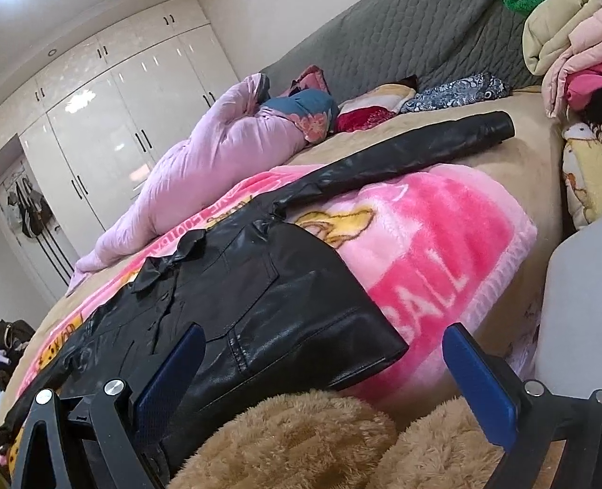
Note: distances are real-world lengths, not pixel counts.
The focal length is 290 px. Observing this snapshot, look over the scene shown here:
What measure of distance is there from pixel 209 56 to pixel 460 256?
3323mm

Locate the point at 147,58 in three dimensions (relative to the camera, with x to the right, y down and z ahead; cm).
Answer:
(-165.1, -191.7, 227.1)

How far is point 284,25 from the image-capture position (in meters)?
1.745

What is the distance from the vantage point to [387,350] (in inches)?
7.37

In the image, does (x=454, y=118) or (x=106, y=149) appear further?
(x=106, y=149)

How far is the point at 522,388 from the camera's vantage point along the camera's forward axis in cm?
5.9

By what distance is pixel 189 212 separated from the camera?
3.432 feet

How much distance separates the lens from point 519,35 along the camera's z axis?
55.0cm

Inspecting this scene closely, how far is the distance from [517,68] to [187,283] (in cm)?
112.4

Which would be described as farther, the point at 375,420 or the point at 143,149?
the point at 143,149

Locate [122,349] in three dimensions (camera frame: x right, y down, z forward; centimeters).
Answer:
(-25.8, 14.8, 33.9)

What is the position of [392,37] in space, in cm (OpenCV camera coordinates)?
(38.1, -91.8, 99.8)

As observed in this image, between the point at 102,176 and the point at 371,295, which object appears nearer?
the point at 371,295

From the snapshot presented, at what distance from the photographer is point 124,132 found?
92.88 inches

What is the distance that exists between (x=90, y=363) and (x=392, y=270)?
0.483m

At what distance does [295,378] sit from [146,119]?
120.17 inches

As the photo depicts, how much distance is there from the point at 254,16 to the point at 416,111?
6.475 feet

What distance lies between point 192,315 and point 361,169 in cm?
30.2

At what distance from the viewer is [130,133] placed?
94.14 inches

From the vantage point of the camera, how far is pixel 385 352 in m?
0.187

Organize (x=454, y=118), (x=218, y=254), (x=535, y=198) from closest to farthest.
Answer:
(x=535, y=198), (x=218, y=254), (x=454, y=118)

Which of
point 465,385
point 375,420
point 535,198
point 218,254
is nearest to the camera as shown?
point 465,385

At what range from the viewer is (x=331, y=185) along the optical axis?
411 mm
